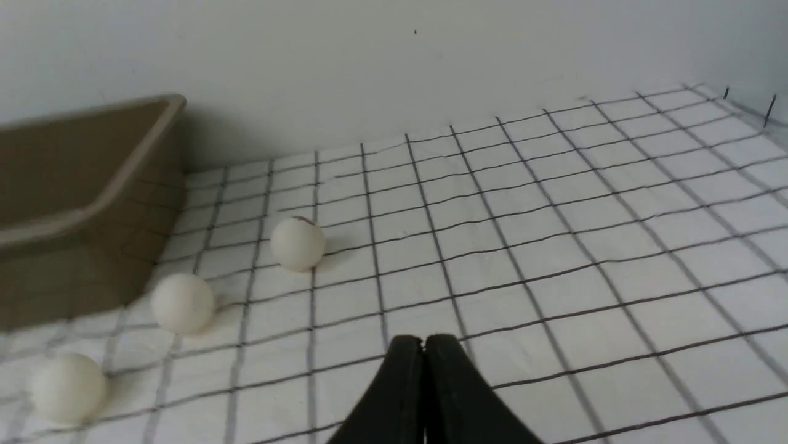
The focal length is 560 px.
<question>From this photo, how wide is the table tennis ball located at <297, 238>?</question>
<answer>0.040 metres</answer>
